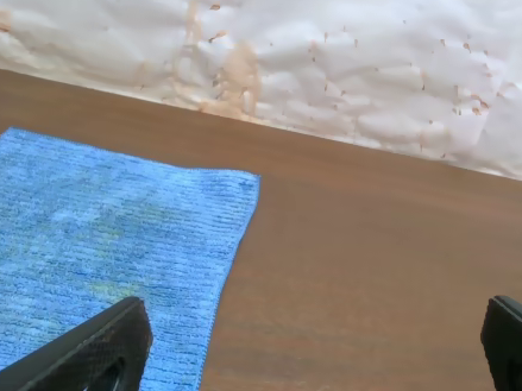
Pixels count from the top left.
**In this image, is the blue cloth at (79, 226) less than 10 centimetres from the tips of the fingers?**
No

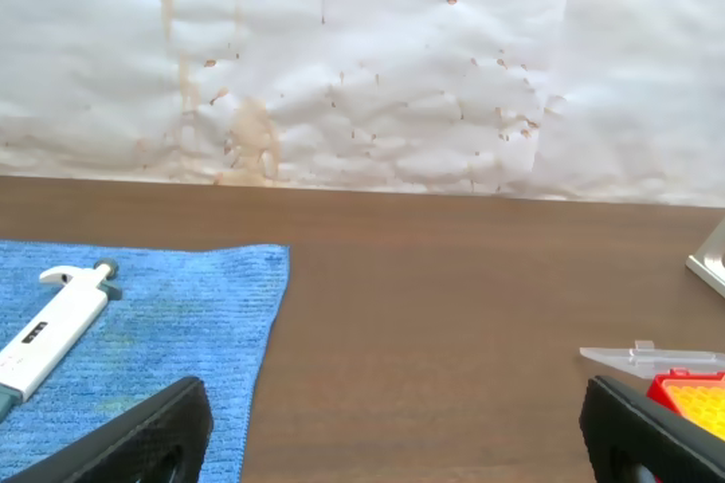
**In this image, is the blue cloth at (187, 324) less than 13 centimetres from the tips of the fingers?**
No

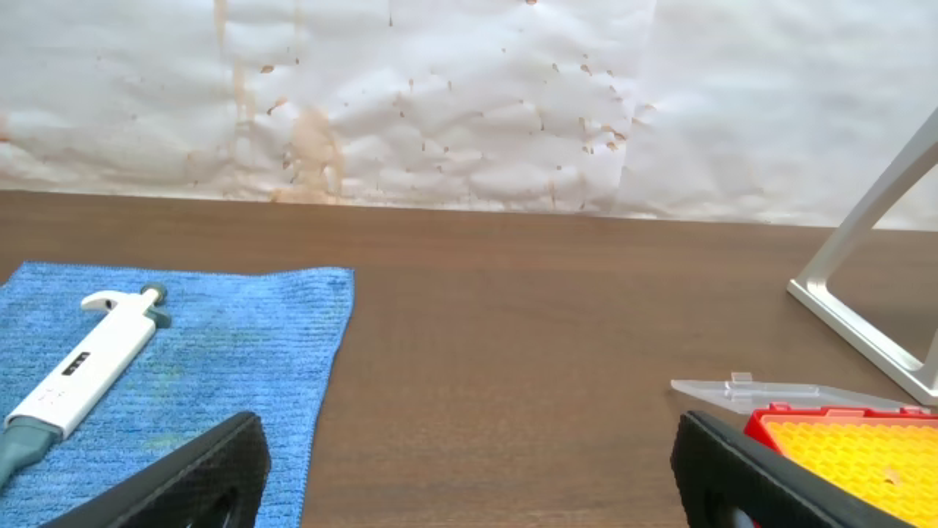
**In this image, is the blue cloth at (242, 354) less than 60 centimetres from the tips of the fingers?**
Yes

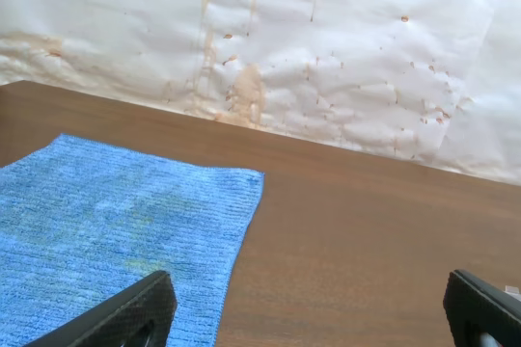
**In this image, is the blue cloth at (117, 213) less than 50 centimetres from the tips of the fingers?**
Yes

